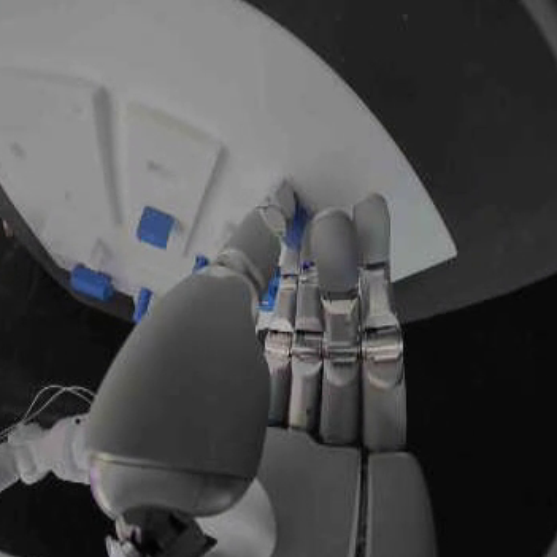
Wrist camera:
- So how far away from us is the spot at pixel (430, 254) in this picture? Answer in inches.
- Somewhere near 5.8 in.
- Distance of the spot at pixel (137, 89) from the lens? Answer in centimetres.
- Estimated at 7.6 cm.
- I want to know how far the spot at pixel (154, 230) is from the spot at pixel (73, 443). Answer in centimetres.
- About 37.2 cm, straight-line.
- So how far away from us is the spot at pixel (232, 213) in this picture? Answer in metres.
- The spot at pixel (232, 213) sits about 0.145 m away.
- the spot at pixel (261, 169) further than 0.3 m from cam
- No.
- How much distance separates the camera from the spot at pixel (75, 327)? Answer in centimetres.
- Roughly 85.6 cm.
